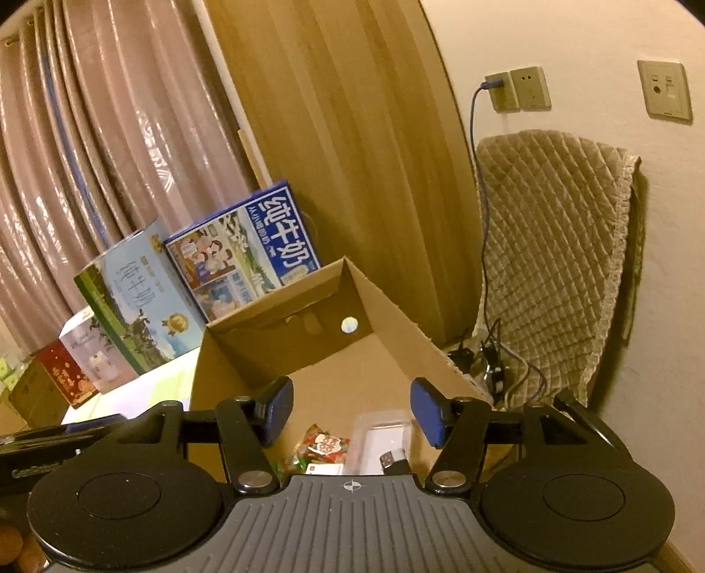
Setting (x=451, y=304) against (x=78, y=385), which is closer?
(x=78, y=385)

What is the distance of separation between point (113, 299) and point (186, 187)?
936mm

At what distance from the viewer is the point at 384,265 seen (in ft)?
2.687

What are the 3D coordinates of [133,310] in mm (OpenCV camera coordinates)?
(-436, 11, 562)

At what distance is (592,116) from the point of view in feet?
1.221

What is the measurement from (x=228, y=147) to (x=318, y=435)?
1.343 m

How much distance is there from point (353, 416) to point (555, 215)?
19.61 inches

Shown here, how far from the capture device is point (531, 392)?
646mm

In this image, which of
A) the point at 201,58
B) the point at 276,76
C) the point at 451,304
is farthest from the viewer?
the point at 201,58

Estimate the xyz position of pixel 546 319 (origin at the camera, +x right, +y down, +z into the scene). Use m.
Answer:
(0.420, 0.031, 0.621)

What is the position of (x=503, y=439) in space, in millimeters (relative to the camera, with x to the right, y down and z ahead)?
(43, 37, 79)

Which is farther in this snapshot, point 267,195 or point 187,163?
point 187,163

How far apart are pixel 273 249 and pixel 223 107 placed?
1026mm

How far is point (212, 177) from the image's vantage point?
133.4cm

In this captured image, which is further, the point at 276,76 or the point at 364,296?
the point at 276,76

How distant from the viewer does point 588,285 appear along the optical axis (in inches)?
18.58

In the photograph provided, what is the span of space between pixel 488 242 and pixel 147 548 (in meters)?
0.818

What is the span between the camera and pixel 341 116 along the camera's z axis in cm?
64.0

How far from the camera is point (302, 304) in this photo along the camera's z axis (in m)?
0.430

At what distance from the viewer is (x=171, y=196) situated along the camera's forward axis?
4.140 feet

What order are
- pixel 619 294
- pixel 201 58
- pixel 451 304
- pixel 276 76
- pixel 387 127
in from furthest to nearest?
pixel 201 58 → pixel 451 304 → pixel 387 127 → pixel 276 76 → pixel 619 294

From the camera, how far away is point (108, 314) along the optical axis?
1.786ft

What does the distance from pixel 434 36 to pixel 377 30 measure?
15.4cm
